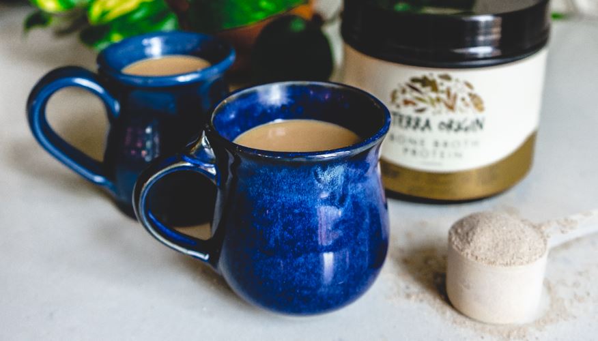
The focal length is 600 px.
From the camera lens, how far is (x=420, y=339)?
1.30ft

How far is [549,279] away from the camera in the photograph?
45 cm

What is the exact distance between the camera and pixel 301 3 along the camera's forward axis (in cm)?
69

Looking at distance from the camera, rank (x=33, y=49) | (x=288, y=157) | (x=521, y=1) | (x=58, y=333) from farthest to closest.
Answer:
(x=33, y=49) > (x=521, y=1) > (x=58, y=333) > (x=288, y=157)

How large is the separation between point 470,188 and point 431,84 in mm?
105

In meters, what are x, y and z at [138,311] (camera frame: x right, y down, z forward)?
(-0.11, 0.10, 0.43)

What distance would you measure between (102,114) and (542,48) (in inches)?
19.1

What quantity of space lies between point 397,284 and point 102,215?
0.27 meters

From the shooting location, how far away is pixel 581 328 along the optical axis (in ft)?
1.31

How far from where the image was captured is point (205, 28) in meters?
0.65

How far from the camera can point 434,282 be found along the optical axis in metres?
0.45

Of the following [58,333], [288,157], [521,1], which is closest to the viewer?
[288,157]

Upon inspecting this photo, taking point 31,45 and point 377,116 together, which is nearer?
point 377,116

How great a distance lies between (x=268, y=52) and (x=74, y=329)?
0.35 meters

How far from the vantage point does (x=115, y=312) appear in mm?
425

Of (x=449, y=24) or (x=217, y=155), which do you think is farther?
(x=449, y=24)

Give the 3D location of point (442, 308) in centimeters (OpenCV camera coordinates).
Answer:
(10, 10, 42)

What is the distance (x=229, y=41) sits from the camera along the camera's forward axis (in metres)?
0.70

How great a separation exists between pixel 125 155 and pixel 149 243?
0.25 feet

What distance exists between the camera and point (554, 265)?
18.1 inches

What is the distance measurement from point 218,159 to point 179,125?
118 mm

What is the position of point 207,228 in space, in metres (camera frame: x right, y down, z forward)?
(-0.08, 0.05, 0.51)

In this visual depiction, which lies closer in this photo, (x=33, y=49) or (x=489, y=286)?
(x=489, y=286)
